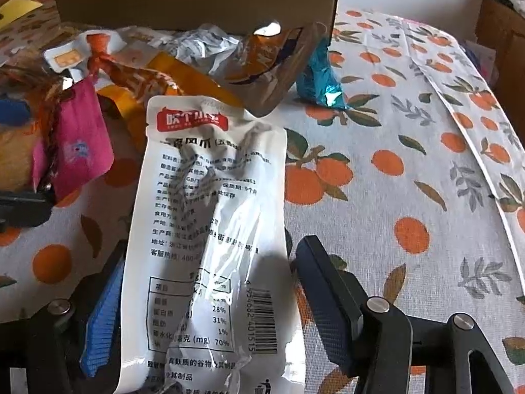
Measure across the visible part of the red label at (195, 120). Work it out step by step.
Real size ≈ 3.7 cm
Endpoints: (156, 120), (227, 120)
Apparent size = 227 - 156 = 71 px
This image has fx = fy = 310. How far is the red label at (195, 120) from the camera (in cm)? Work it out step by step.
Depth = focal length × real size / apparent size = 310 × 3.7 / 71 = 16.2 cm
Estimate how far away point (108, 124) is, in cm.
18.7
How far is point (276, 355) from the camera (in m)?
0.087
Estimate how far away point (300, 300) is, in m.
0.108
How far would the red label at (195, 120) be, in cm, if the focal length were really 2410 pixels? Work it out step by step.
Depth = focal length × real size / apparent size = 2410 × 3.7 / 71 = 125.6 cm
